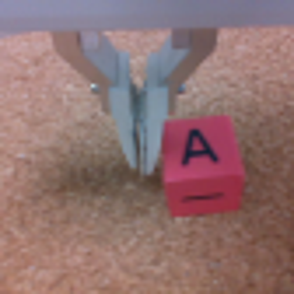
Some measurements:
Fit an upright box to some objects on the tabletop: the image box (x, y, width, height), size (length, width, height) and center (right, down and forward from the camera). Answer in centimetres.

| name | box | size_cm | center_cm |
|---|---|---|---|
| red cube | [161, 116, 84, 101] | [3.5, 3.5, 3.6] | [2.6, 1.0, 18.1] |

